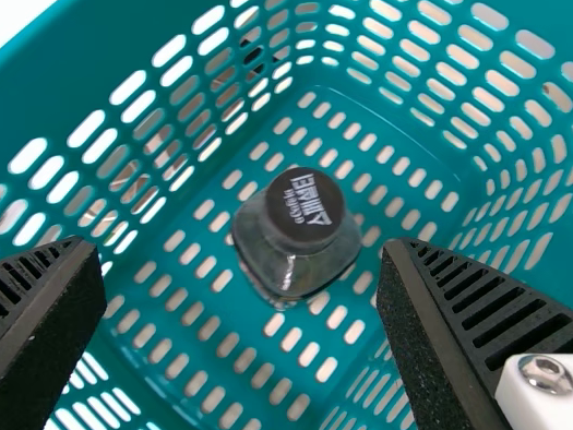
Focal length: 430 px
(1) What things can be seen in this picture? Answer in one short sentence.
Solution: A teal basket with slotted holes, a small bottle with a black cap, and two black gripper fingers are in view.
(2) How much greater is the camera distance to the surface at x=323, y=156 than to the black-capped bottle at pixel x=289, y=271? Use a full sentence.
Solution: How much farther the surface at x=323, y=156 is than the black-capped bottle at pixel x=289, y=271 from the camera: 17.5 centimeters.
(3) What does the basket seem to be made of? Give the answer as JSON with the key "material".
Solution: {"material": "plastic"}
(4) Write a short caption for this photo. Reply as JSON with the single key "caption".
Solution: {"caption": "A small clear bottle with a black cap in a teal basket, seen between two gripper fingers"}
